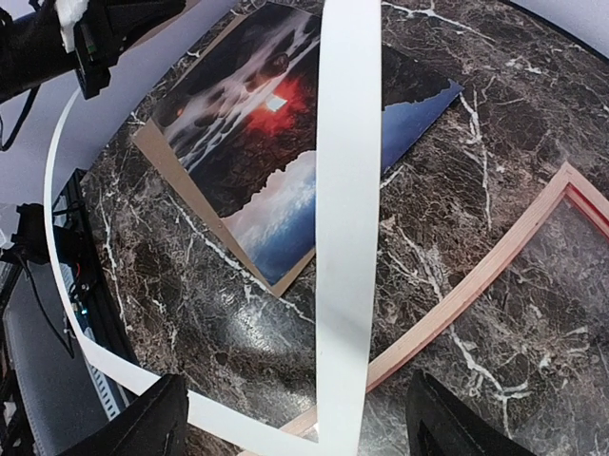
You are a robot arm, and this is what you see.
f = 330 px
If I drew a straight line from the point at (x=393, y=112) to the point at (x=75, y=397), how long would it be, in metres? 0.657 metres
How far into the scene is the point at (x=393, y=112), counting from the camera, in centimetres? 32.5 centimetres
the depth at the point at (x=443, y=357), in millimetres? 251 millimetres
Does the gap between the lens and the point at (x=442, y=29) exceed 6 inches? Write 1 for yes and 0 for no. 1
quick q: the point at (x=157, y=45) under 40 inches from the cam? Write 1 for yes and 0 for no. 1
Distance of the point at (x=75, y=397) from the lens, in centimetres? 43.1 centimetres
